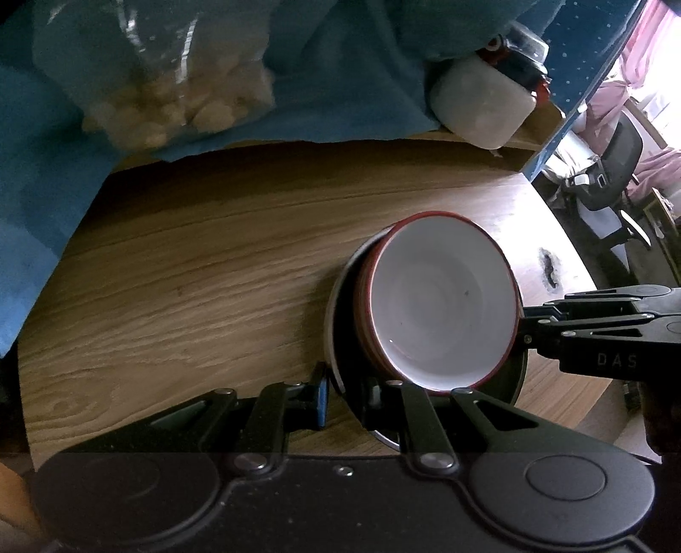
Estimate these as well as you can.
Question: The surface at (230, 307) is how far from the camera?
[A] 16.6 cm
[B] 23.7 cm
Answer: B

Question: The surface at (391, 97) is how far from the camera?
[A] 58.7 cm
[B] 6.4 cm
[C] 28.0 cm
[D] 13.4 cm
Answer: C

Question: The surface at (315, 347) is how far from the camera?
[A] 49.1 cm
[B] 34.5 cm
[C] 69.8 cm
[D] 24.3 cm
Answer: D

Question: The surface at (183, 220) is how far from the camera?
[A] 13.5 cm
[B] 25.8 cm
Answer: B

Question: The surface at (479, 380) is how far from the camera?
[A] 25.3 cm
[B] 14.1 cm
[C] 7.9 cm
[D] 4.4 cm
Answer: B

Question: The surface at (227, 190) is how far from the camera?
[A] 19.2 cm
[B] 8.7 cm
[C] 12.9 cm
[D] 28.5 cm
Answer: D

